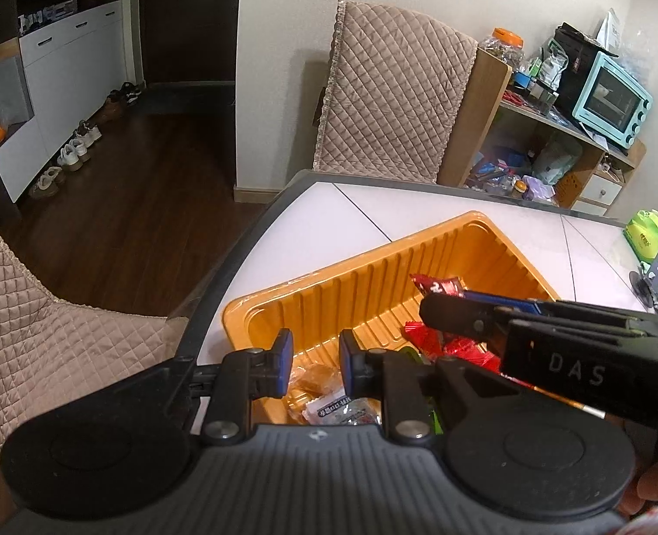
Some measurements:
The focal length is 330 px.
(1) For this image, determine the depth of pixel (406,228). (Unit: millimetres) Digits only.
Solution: 382
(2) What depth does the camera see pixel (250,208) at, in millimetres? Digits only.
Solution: 1418
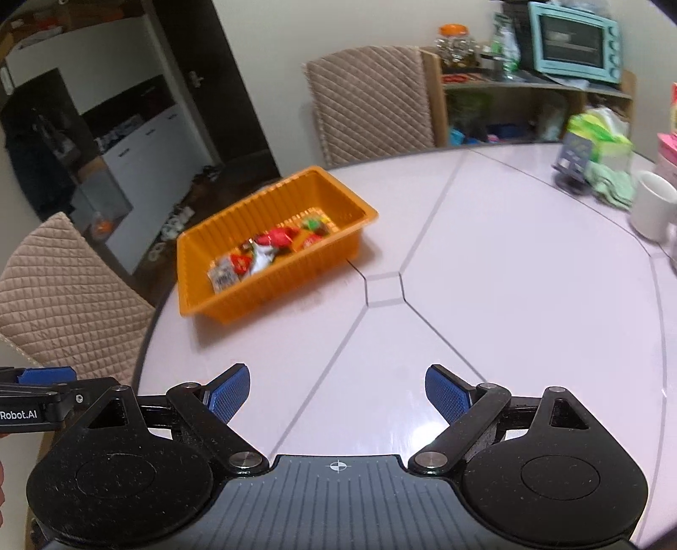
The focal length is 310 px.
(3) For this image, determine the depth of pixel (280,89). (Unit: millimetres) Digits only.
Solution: 1197
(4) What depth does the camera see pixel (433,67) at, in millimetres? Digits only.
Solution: 798
